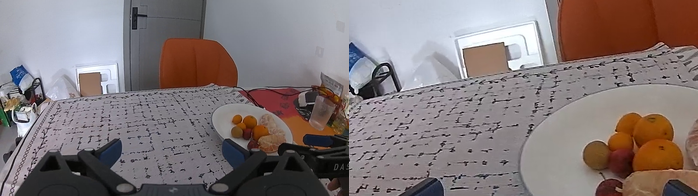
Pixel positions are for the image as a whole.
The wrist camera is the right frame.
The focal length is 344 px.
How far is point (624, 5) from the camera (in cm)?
76.8
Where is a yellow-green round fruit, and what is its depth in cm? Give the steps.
Location: (595, 154)
Opposite edges: (595, 170), (597, 141)
Size in pixels = sqrt((597 - 595)^2 + (170 - 141)^2) = 29 px
Actual size: about 2.7 cm
Distance from the camera = focal length * actual size / size in pixels = 344 * 2.7 / 29 = 32.0 cm
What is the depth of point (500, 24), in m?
1.787
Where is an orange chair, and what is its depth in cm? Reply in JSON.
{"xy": [654, 3], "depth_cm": 78.4}
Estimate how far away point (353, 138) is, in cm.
48.3
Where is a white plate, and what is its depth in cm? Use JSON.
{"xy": [555, 145], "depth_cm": 32.5}
